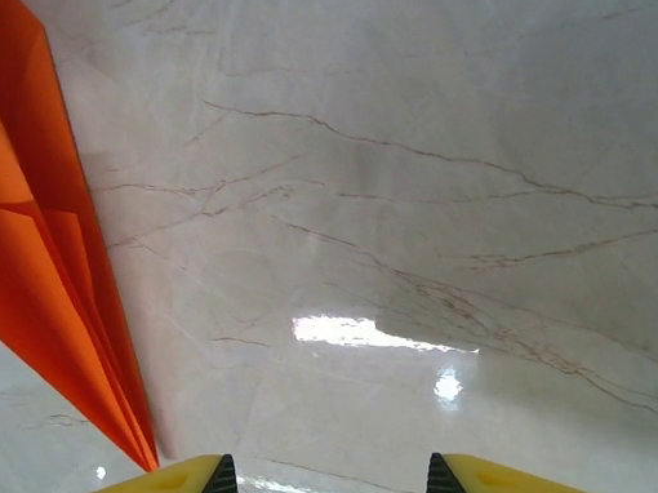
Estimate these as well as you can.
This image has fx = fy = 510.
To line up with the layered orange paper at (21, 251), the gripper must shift left.
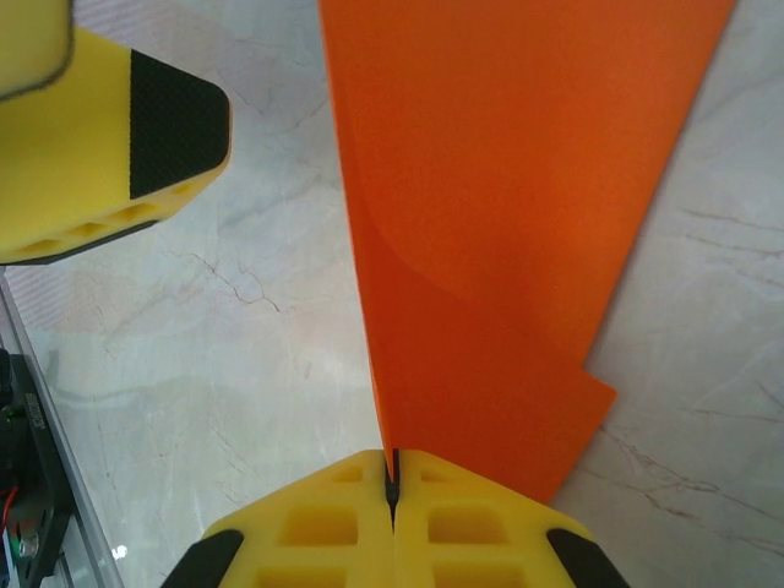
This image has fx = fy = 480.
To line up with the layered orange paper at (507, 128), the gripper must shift right.
